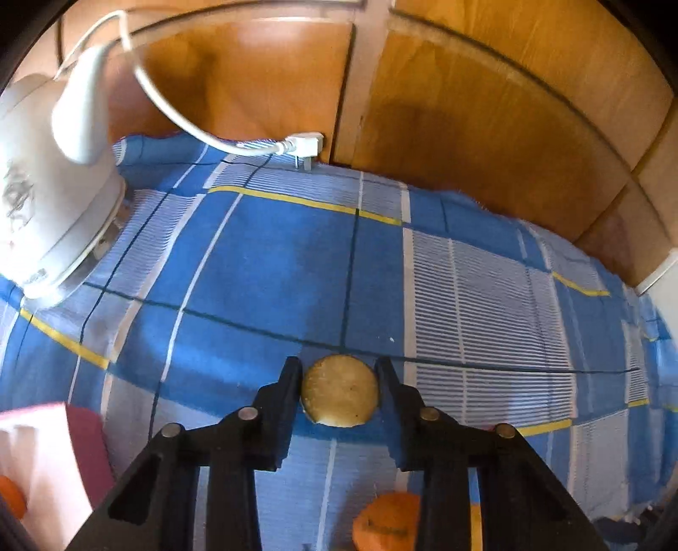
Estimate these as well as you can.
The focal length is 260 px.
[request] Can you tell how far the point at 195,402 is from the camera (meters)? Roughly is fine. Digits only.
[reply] 0.11
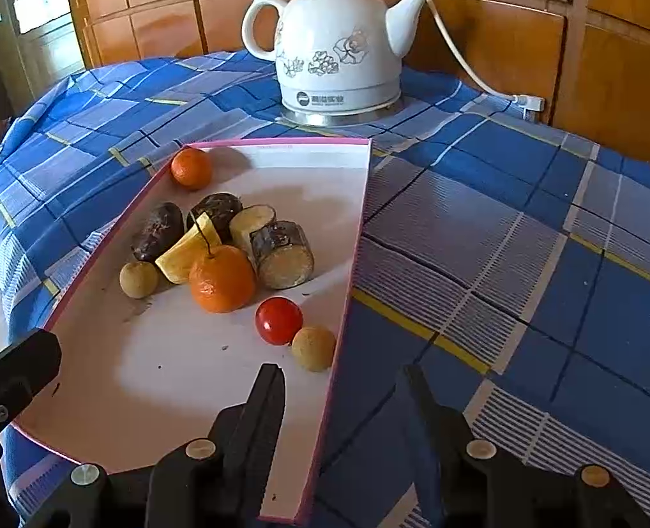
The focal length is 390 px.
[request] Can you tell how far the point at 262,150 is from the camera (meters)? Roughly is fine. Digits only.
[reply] 0.35
